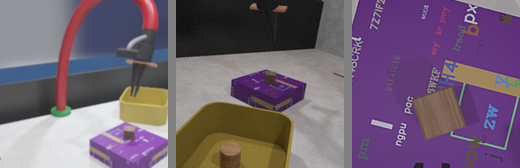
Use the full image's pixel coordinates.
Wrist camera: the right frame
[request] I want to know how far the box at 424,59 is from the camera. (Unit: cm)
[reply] 25.9 centimeters
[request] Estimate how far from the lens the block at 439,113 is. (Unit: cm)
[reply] 22.3 centimeters
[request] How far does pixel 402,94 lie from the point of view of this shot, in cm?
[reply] 25.8 centimeters
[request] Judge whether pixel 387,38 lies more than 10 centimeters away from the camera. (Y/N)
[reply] Y
